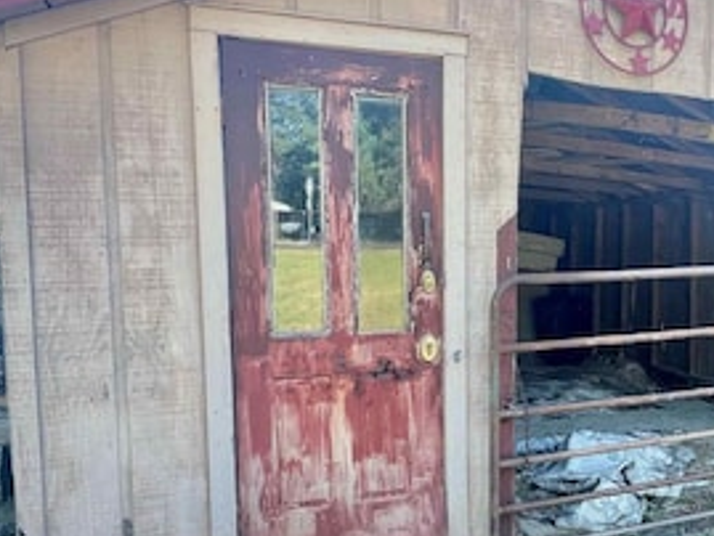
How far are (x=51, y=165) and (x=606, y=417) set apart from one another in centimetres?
485

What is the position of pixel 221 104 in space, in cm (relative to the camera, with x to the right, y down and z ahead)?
(-52, -67, 323)

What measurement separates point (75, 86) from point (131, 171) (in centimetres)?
36

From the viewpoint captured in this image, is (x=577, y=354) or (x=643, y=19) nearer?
(x=643, y=19)

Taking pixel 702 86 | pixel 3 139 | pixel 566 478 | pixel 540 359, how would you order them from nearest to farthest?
1. pixel 3 139
2. pixel 702 86
3. pixel 566 478
4. pixel 540 359

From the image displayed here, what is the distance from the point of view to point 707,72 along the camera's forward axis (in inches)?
146

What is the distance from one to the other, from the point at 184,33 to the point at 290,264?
3.33 feet

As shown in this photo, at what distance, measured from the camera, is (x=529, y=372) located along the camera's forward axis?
27.9 ft

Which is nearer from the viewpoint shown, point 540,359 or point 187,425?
point 187,425

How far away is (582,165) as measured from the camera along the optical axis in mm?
6491

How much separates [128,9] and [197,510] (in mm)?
2051

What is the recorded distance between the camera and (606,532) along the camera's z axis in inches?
140

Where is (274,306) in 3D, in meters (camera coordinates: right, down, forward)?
(-0.33, 0.18, 3.31)

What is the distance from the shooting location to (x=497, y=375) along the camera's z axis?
11.3ft

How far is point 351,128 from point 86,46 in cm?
105

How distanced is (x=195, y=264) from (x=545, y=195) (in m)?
6.61

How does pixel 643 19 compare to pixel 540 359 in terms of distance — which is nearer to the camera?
pixel 643 19

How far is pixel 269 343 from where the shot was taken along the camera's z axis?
10.9 feet

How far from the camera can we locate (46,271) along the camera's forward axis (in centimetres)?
312

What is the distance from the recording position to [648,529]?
3.58 m

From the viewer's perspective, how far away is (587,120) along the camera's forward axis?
433cm

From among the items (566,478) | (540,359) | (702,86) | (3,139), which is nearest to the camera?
(3,139)

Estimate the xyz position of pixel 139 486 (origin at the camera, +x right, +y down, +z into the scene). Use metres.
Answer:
(-0.85, 0.91, 3.19)
